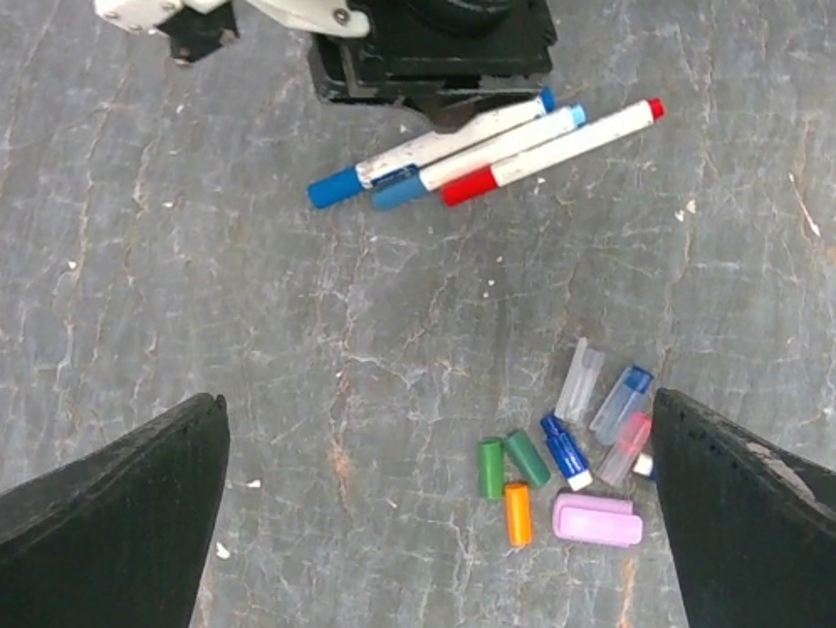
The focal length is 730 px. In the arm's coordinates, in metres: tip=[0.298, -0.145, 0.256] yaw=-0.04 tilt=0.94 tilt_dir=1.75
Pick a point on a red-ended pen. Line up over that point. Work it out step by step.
Red-ended pen: at (635, 116)
Going straight down, the gripper lands at: (571, 361)
Error right in the image ≈ 0.034 m
Error up in the image ≈ 0.125 m
Image right, in the arm's axes = (cos(yaw), sin(yaw)) = (cos(-0.04), sin(-0.04)) = (0.999, -0.040)
Image up, in the arm's axes = (-sin(yaw), cos(yaw)) = (0.040, 0.999)
Move = error right × image right + error up × image up = 0.034 × (0.999, -0.040) + 0.125 × (0.040, 0.999) = (0.039, 0.124) m
New position = tip + move = (0.298, -0.145) + (0.039, 0.124) = (0.337, -0.021) m
Distance to move = √(0.039² + 0.124²) = 0.130 m
Lined up before the move (within 0.02 m)? 0.130 ≥ 0.02, so no
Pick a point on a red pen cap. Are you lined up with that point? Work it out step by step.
Red pen cap: at (477, 183)
Going straight down, the gripper lands at: (571, 361)
Error right in the image ≈ -0.049 m
Error up in the image ≈ 0.095 m
Image right, in the arm's axes = (cos(yaw), sin(yaw)) = (cos(-0.04), sin(-0.04)) = (0.999, -0.040)
Image up, in the arm's axes = (-sin(yaw), cos(yaw)) = (0.040, 0.999)
Move = error right × image right + error up × image up = -0.049 × (0.999, -0.040) + 0.095 × (0.040, 0.999) = (-0.045, 0.097) m
New position = tip + move = (0.298, -0.145) + (-0.045, 0.097) = (0.253, -0.048) m
Distance to move = √((-0.045)² + 0.097²) = 0.107 m
Lined up (within 0.02 m)? 0.107 ≥ 0.02, so no
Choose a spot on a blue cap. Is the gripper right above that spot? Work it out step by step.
Blue cap: at (407, 188)
Going straight down, the gripper lands at: (571, 361)
Error right in the image ≈ -0.088 m
Error up in the image ≈ 0.095 m
Image right, in the arm's axes = (cos(yaw), sin(yaw)) = (cos(-0.04), sin(-0.04)) = (0.999, -0.040)
Image up, in the arm's axes = (-sin(yaw), cos(yaw)) = (0.040, 0.999)
Move = error right × image right + error up × image up = -0.088 × (0.999, -0.040) + 0.095 × (0.040, 0.999) = (-0.084, 0.098) m
New position = tip + move = (0.298, -0.145) + (-0.084, 0.098) = (0.214, -0.047) m
Distance to move = √((-0.084)² + 0.098²) = 0.129 m
Lined up (within 0.02 m)? 0.129 ≥ 0.02, so no
